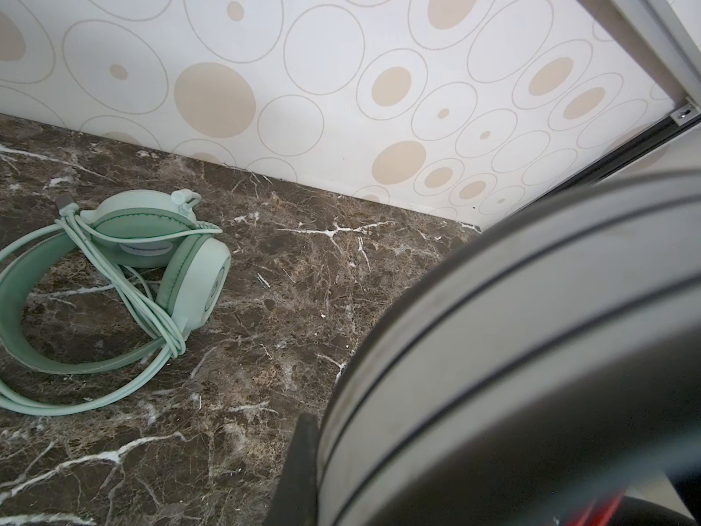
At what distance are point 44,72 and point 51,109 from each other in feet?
0.16

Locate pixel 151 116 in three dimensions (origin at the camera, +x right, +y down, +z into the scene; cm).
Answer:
(-27.4, -18.8, 38.0)

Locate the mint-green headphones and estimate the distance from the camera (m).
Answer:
(162,254), 0.303 m

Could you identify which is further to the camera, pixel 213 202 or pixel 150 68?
pixel 213 202

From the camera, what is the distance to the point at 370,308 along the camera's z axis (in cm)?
51.1

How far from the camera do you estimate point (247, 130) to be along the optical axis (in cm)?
43.8

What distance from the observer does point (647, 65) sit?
0.50 m

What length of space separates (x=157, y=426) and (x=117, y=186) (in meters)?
0.28

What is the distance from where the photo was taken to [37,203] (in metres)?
0.30

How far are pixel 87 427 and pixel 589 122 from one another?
33.57 inches

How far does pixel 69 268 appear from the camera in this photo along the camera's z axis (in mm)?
298

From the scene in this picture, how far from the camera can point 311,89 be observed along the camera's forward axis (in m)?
0.41

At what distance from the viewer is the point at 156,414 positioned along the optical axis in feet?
0.95

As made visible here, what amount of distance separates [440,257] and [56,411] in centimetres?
65.9

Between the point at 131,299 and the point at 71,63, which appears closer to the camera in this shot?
the point at 131,299

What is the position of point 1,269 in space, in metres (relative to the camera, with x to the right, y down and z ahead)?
(-0.353, 0.006, 0.266)

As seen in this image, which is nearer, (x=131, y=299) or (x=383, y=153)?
(x=131, y=299)

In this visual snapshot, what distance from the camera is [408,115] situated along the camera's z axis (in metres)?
0.48
